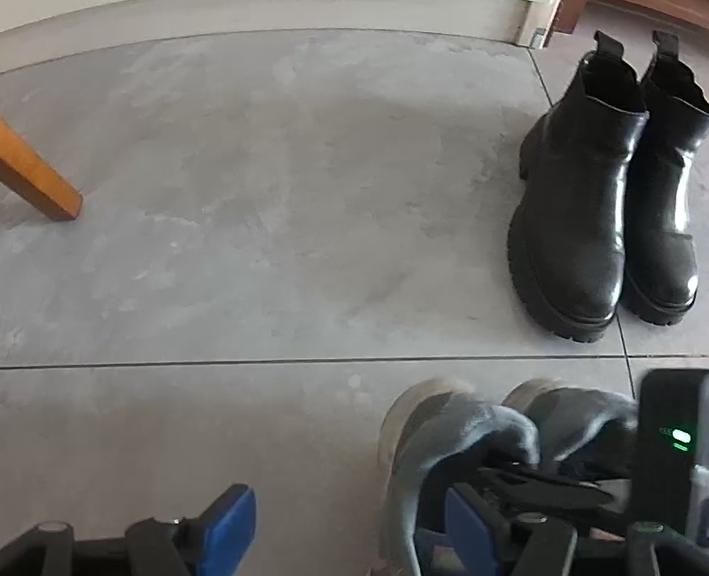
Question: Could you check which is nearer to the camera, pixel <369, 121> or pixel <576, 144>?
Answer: pixel <576, 144>

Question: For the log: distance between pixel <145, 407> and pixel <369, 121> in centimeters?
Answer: 34.1 centimetres

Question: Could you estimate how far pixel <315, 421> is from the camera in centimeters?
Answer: 37.6 centimetres

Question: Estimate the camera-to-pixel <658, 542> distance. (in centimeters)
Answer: 7.8 centimetres

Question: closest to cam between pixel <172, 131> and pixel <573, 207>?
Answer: pixel <573, 207>

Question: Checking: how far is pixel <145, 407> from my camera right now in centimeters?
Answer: 37.3 centimetres

